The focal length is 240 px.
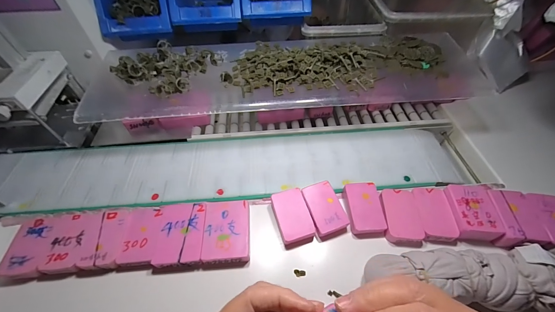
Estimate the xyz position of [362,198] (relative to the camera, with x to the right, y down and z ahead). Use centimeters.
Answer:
(11.9, 6.0, 33.7)

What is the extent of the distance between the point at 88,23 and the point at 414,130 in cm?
60.8

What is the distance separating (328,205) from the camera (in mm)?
332

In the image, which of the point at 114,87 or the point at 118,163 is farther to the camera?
the point at 114,87

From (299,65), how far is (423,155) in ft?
0.814

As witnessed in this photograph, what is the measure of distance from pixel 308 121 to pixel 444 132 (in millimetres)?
262

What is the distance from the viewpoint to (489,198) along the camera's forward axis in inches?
12.83

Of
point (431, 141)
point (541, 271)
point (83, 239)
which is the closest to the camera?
point (541, 271)

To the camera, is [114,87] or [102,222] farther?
[114,87]

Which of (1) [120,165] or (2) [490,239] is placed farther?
(1) [120,165]

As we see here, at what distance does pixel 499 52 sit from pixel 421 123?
23.1cm

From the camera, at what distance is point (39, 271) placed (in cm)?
29.2

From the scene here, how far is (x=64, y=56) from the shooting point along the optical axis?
44.2 cm

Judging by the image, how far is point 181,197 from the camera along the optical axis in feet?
1.191

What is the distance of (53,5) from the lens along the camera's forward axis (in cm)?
38.9

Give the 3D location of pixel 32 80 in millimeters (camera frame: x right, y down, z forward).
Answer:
(-373, -115, 369)

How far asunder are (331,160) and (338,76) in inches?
5.20

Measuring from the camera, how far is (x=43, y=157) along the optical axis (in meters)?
0.407

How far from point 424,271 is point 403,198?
4.25 inches

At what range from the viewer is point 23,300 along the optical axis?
1.078 ft

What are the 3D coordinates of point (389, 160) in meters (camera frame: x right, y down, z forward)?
(0.181, 0.008, 0.391)

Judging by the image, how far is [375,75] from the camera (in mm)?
379

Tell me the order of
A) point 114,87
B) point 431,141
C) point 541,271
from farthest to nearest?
point 114,87, point 431,141, point 541,271
